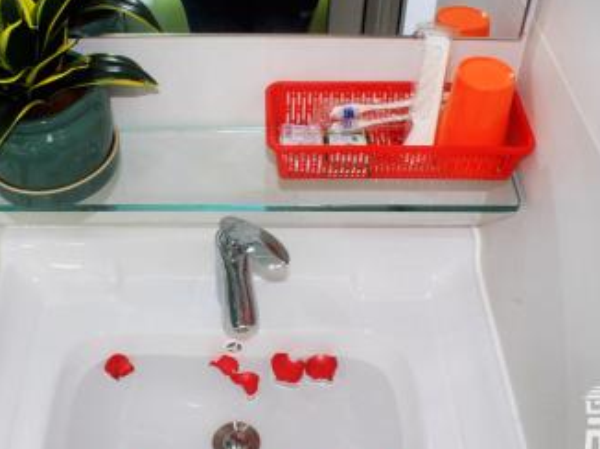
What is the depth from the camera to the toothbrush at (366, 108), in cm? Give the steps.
Edges: (329, 115), (413, 99)
Actual span across the line of sight ≈ 10.9 cm
Span in pixels = sqrt((413 - 329)^2 + (115 - 99)^2) = 86 px
Focal length ≈ 830 px
Depth = focal length * actual span / span in pixels = 830 * 10.9 / 86 = 105.2 cm
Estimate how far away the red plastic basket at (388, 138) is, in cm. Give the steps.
Edges: (264, 130), (533, 130)
Actual span across the line of sight ≈ 33.3 cm
Span in pixels = 533 - 264 = 269 px
Depth = focal length * actual span / span in pixels = 830 * 33.3 / 269 = 102.7 cm
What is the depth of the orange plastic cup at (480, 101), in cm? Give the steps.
Edges: (475, 55), (475, 146)
Actual span across the line of sight ≈ 10.7 cm
Span in pixels = 146 - 55 = 91 px
Depth = focal length * actual span / span in pixels = 830 * 10.7 / 91 = 97.6 cm
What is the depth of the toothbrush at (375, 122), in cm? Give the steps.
Edges: (329, 128), (411, 119)
Actual span across the line of sight ≈ 10.5 cm
Span in pixels = sqrt((411 - 329)^2 + (128 - 119)^2) = 82 px
Depth = focal length * actual span / span in pixels = 830 * 10.5 / 82 = 106.3 cm
